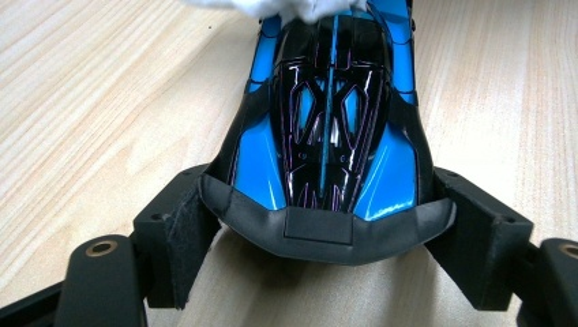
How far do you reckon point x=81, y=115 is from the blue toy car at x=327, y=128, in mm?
127
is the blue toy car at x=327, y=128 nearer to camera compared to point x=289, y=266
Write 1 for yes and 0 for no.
1
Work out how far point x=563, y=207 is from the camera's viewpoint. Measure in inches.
4.1
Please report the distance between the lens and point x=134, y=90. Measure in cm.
14.6
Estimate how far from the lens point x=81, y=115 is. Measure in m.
0.141
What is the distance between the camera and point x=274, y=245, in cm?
6.5
